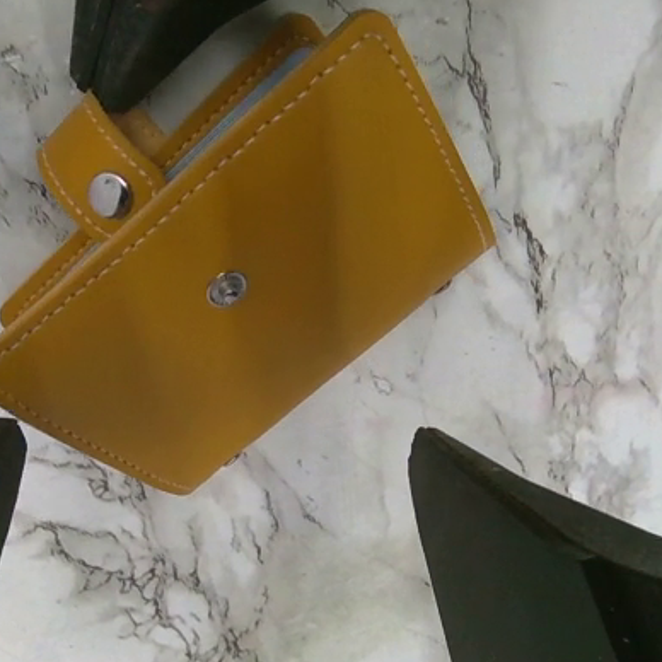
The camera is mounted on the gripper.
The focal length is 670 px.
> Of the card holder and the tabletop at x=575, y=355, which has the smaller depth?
the card holder
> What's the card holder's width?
~4.0 inches
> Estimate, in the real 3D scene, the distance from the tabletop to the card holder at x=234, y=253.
~4.8 inches
